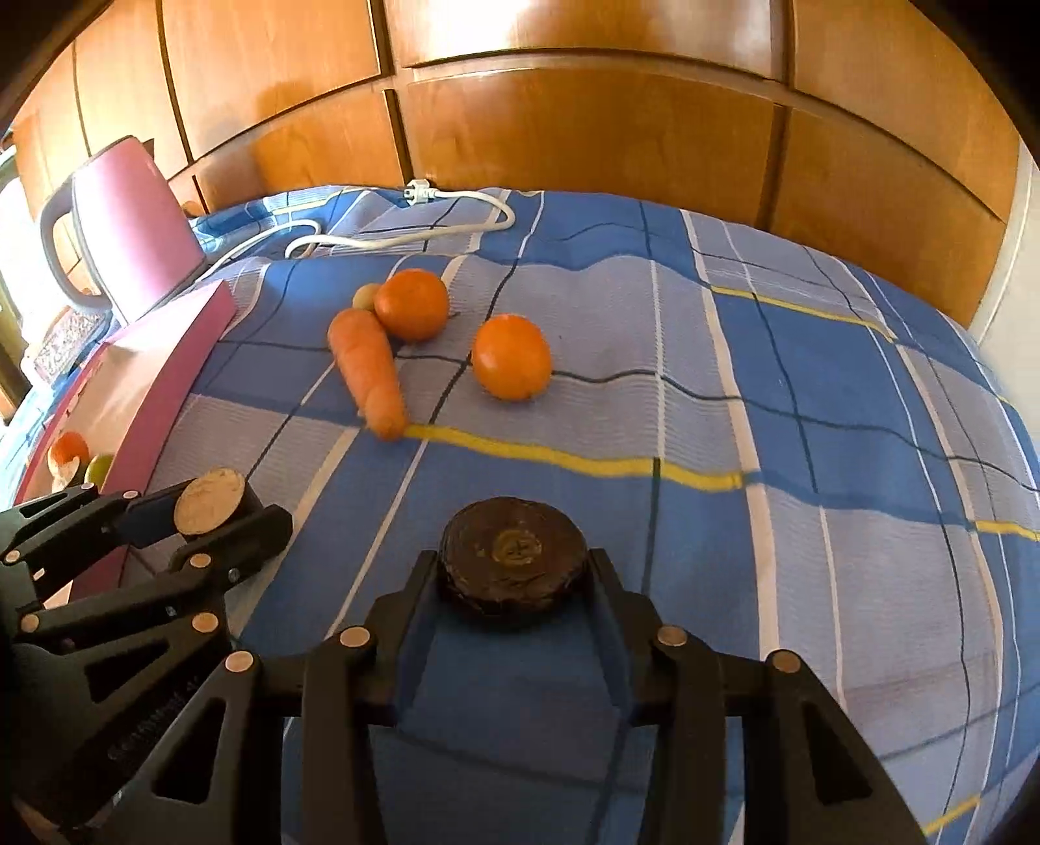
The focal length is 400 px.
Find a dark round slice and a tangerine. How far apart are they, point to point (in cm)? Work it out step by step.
Dark round slice: at (511, 556), depth ~ 10.5 cm
Tangerine: at (511, 350), depth ~ 15.7 cm
Difference across the image ~ 6.9 cm
Depth difference = 15.7 - 10.5 = 5.2 cm
Total distance = sqrt(difference across the image**2 + depth difference**2) = sqrt(6.9**2 + 5.2**2) = 8.6 cm
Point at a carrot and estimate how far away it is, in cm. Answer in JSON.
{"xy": [359, 344], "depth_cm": 17.6}
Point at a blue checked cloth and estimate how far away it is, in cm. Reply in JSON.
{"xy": [788, 453], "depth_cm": 14.2}
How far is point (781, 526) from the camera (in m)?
0.12
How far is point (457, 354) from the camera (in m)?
0.20
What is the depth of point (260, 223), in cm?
40.1
